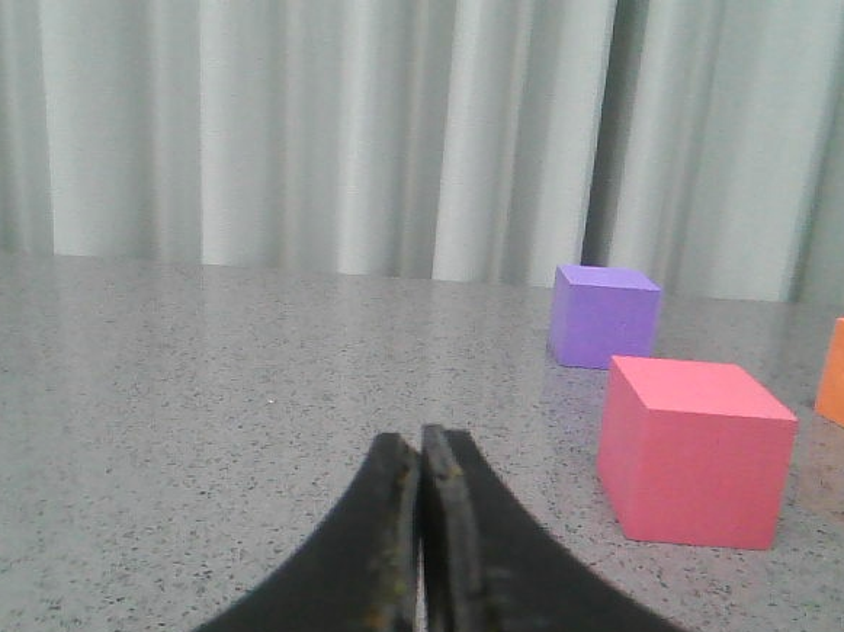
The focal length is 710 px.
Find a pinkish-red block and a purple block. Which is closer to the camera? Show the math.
Pinkish-red block: at (696, 436), depth ~ 28.3 cm
Purple block: at (606, 308), depth ~ 47.7 cm
Compare the depths: 28.3 < 47.7
Closer: pinkish-red block
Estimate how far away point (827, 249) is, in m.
0.748
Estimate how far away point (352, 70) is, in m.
0.658
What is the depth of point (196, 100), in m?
0.681
